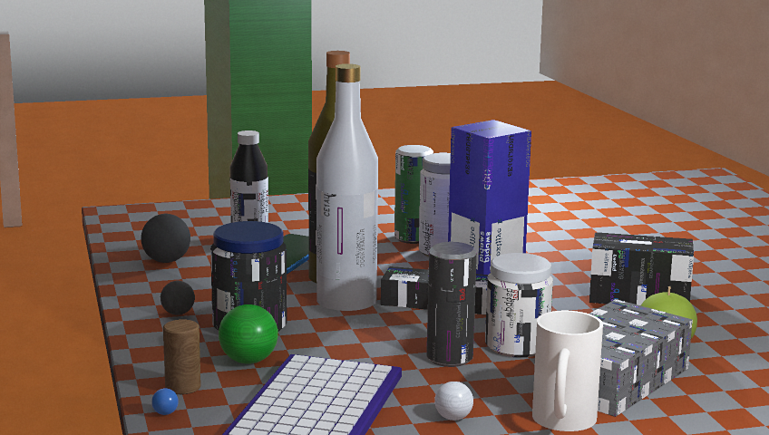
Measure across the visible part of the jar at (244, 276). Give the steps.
True span ≈ 8.7 cm
Edges: (211, 276), (286, 276)
Apparent span = 286 - 211 = 75 px
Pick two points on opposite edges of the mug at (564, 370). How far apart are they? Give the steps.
True span ≈ 6.5 cm
Edges: (534, 369), (599, 373)
Apparent span = √((599 - 534)² + (373 - 369)²) = 65 px
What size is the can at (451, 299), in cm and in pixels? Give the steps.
True span ≈ 14.0 cm
Edges: (449, 366), (453, 242)
Apparent span = √((453 - 449)² + (366 - 242)²) = 124 px
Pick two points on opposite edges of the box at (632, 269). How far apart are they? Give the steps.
True span ≈ 12.4 cm
Edges: (591, 267), (691, 273)
Apparent span = √((691 - 591)² + (273 - 267)²) = 100 px
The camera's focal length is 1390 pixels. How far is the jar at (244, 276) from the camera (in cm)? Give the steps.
Distance = focal length × true span / apparent span = 1390 × 8.7 / 75 = 161.2 cm
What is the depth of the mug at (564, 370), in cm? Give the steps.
Distance = focal length × true span / apparent span = 1390 × 6.5 / 65 = 139.0 cm
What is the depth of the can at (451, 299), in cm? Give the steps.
Distance = focal length × true span / apparent span = 1390 × 14.0 / 124 = 156.9 cm
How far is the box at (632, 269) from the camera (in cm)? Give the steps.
Distance = focal length × true span / apparent span = 1390 × 12.4 / 100 = 172.4 cm
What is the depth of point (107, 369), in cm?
327.2
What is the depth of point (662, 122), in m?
5.640
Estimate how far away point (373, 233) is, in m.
1.717
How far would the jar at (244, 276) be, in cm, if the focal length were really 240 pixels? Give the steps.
Distance = focal length × true span / apparent span = 240 × 8.7 / 75 = 27.8 cm
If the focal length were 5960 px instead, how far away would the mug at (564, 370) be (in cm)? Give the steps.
Distance = focal length × true span / apparent span = 5960 × 6.5 / 65 = 596.0 cm
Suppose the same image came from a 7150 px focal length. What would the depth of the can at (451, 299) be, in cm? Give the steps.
Distance = focal length × true span / apparent span = 7150 × 14.0 / 124 = 807.3 cm
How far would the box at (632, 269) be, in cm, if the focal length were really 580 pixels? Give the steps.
Distance = focal length × true span / apparent span = 580 × 12.4 / 100 = 71.9 cm
